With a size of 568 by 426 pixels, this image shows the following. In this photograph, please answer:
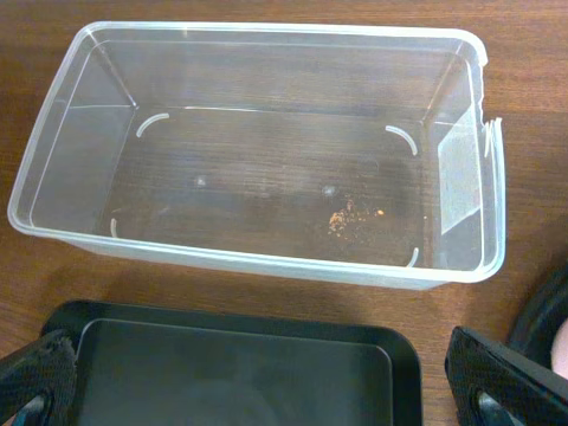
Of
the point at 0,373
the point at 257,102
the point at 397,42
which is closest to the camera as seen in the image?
the point at 0,373

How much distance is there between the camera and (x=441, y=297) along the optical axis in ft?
1.02

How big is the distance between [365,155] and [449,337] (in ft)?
0.55

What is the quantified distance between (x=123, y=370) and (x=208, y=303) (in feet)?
0.28

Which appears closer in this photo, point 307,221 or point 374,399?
point 374,399

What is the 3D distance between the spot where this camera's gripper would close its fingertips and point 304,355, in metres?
0.21

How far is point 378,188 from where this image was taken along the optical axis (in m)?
0.35

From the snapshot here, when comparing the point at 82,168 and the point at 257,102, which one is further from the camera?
the point at 257,102

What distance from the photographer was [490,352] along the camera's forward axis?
82 millimetres

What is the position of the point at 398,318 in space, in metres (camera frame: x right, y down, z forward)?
(0.089, 0.083, 0.305)

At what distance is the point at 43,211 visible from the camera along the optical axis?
266 mm

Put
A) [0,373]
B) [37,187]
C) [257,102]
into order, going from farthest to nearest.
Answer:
[257,102], [37,187], [0,373]

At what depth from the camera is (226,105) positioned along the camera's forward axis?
1.252ft

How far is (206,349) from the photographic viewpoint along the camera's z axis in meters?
0.30

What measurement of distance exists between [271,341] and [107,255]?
162 mm

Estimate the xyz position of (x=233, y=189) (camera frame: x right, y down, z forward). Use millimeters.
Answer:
(-47, -21, 352)

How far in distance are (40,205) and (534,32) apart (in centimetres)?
48.9

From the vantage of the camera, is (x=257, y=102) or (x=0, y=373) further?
(x=257, y=102)

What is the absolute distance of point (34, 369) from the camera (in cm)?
7.6

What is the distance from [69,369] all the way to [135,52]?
0.31 metres

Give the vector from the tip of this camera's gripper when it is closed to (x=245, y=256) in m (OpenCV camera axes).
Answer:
(-0.017, -0.008, 0.135)

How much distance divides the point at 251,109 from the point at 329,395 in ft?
0.87

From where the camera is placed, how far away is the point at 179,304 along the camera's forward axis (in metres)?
0.32

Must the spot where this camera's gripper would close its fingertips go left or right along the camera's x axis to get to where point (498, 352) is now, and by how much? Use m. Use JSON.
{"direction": "right", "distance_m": 0.051}

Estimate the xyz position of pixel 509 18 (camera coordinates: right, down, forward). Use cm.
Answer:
(23.7, -20.6, 41.5)

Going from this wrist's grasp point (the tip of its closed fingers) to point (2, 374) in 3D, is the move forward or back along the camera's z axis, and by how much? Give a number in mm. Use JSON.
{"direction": "back", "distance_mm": 28}

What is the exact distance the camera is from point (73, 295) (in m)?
0.32
